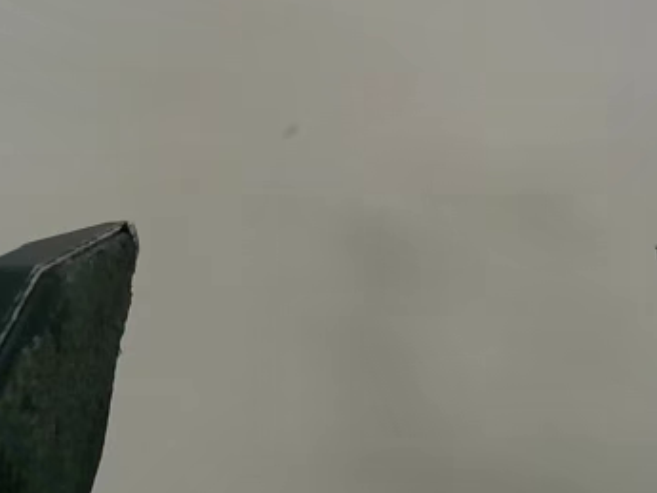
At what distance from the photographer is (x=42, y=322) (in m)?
0.070

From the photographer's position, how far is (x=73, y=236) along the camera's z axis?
3.73 inches

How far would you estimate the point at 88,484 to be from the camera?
81 millimetres

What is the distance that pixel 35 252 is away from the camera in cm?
8.3

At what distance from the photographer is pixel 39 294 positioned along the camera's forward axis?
0.071m
